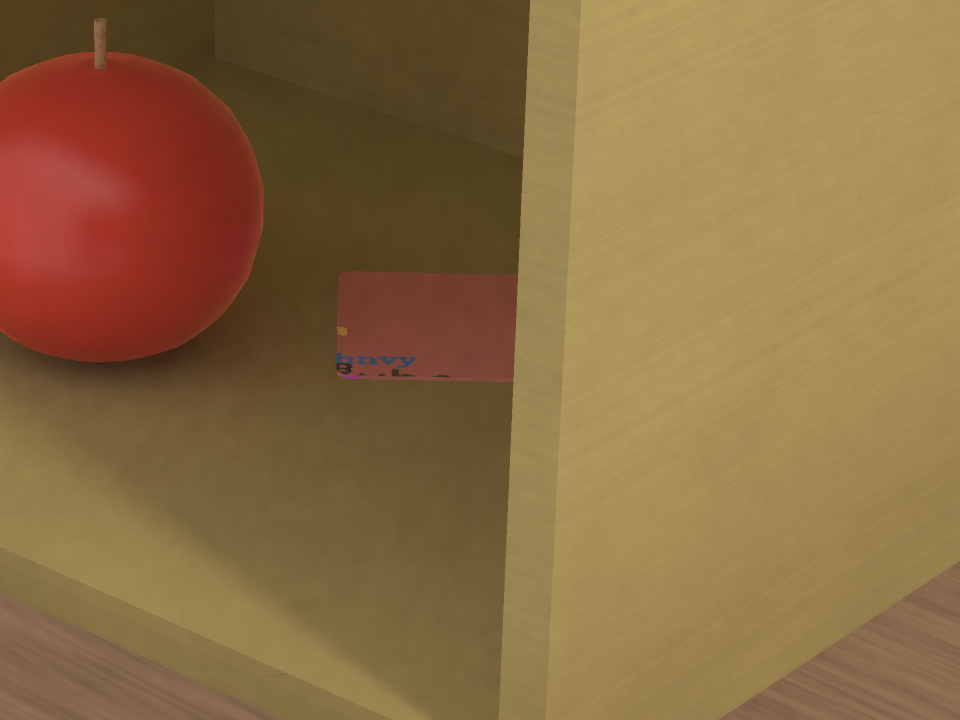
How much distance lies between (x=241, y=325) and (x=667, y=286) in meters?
0.199

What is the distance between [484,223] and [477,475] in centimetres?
12.8

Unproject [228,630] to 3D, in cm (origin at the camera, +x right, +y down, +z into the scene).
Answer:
(-4.6, 4.9, 68.1)

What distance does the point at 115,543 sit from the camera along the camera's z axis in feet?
2.328

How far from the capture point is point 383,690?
663 millimetres

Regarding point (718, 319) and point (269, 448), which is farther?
point (269, 448)

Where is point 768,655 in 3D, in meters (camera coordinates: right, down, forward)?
(0.053, 0.054, 0.685)

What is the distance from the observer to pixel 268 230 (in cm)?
84.9

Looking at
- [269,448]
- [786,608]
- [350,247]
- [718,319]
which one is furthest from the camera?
[350,247]

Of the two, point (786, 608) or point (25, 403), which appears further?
point (25, 403)

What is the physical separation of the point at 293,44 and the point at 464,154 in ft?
0.205

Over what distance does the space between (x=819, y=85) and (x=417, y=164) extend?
0.259 metres

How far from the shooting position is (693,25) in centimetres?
60.3

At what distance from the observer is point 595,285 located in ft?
1.977

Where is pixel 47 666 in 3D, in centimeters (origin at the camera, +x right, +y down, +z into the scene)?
(-7.9, 5.6, 68.6)

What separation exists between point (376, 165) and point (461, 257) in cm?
5.7

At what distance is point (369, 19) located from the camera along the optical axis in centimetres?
91.2

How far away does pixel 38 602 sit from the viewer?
2.312 ft

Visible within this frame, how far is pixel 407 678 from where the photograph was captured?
2.189 feet

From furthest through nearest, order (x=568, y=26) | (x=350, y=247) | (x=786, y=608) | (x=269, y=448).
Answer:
(x=350, y=247)
(x=269, y=448)
(x=786, y=608)
(x=568, y=26)

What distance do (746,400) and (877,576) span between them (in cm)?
7.4

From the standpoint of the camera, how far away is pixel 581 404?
0.610 meters
